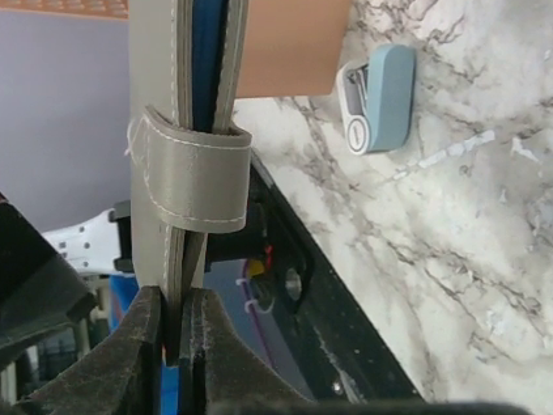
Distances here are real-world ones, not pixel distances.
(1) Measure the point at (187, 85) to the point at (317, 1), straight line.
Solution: 310mm.
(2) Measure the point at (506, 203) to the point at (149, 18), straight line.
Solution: 230mm.
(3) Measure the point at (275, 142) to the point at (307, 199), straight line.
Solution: 83mm.
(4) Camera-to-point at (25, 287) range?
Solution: 253mm.
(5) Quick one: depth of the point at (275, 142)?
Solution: 559mm.
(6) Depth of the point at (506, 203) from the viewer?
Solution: 301mm.
